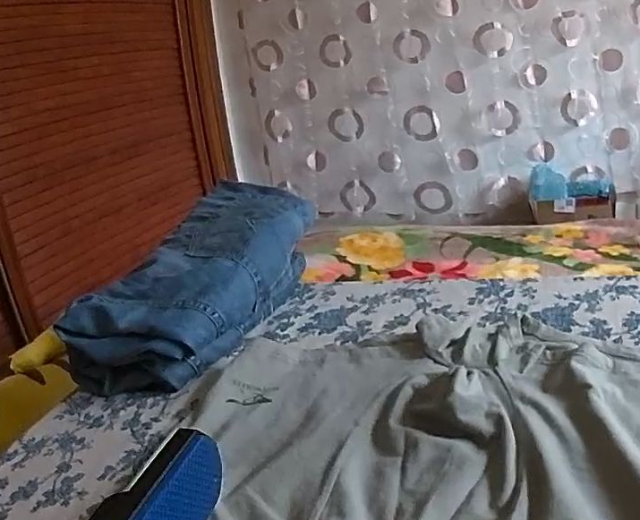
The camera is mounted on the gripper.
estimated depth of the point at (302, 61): 2.3 m
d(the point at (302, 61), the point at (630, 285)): 2.1 m
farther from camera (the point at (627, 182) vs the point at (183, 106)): the point at (627, 182)
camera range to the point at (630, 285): 0.4 m
